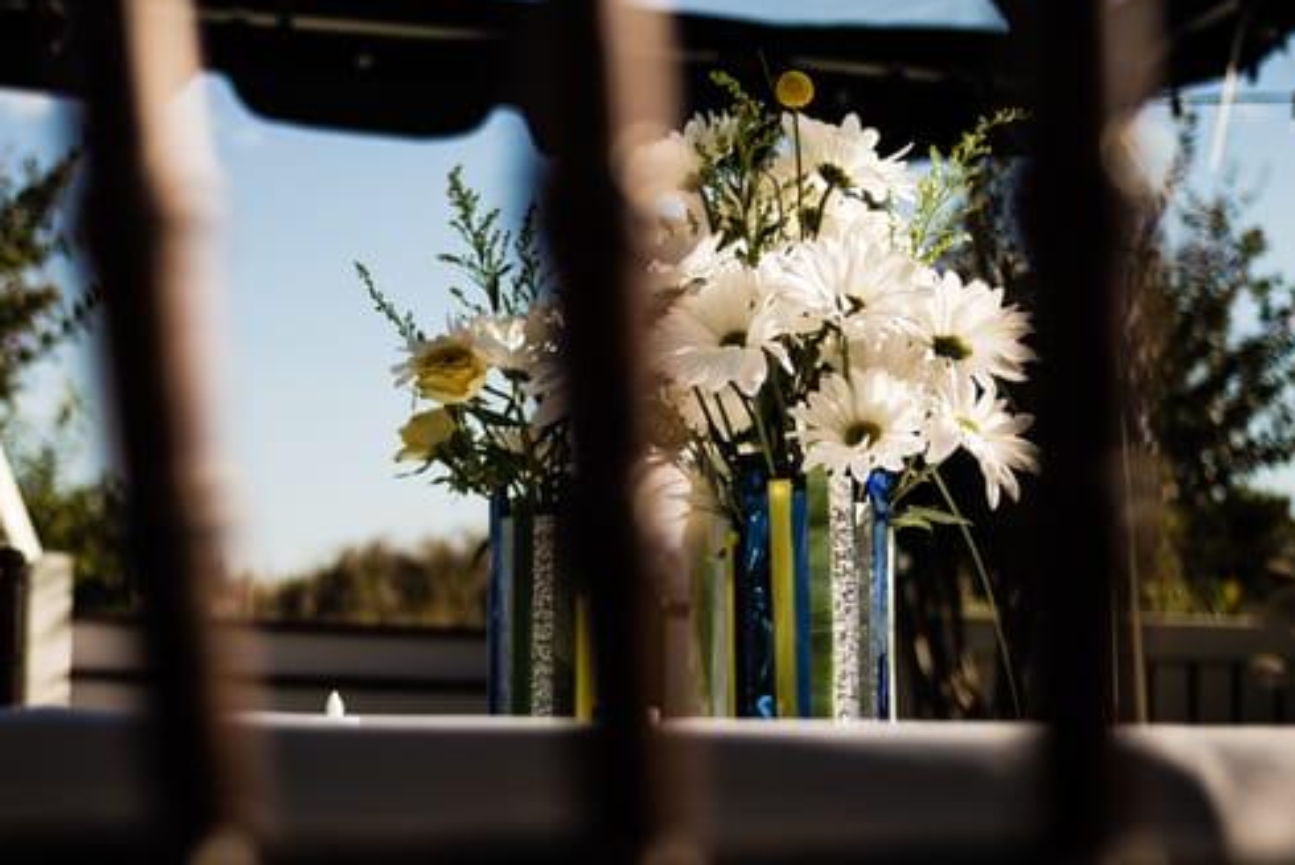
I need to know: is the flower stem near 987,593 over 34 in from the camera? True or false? True.
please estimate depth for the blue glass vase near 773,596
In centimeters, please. Roughly 172.9 cm.
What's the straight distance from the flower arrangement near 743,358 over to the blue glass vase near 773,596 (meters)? Roughly 0.154 m.
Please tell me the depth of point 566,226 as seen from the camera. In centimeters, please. Roughly 103.9 cm.
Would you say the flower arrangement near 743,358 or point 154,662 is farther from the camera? The flower arrangement near 743,358.
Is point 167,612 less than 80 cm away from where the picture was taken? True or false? False.
